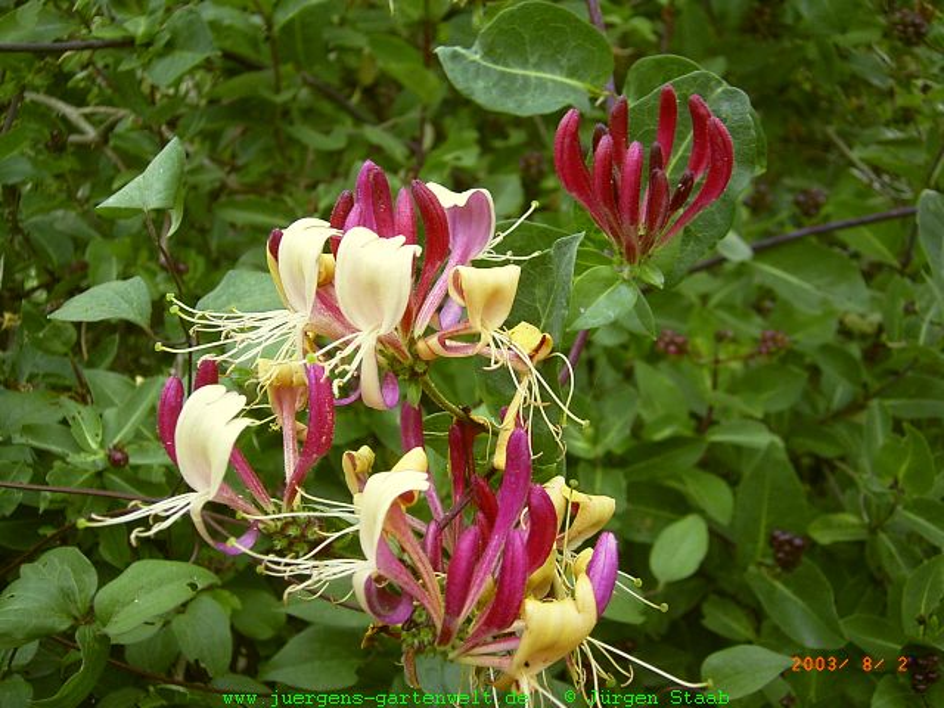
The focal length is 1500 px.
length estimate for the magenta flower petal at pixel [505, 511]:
4.6 cm
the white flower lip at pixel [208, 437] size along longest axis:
2.6 cm
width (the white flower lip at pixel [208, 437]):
1.4 cm
